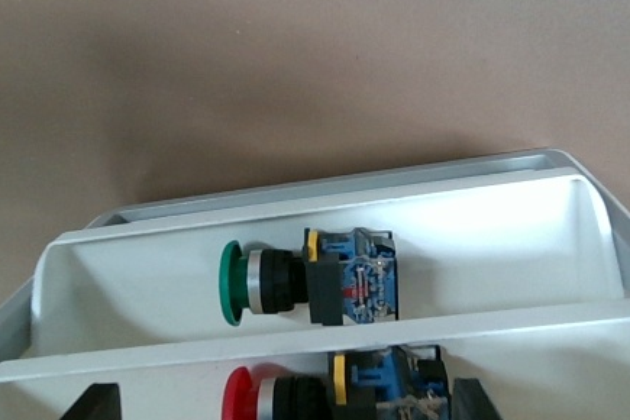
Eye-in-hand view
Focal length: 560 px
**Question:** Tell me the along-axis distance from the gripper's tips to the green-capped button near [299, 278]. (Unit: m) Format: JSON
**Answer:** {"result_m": 0.079}

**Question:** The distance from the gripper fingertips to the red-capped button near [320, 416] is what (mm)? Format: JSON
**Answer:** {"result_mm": 25}

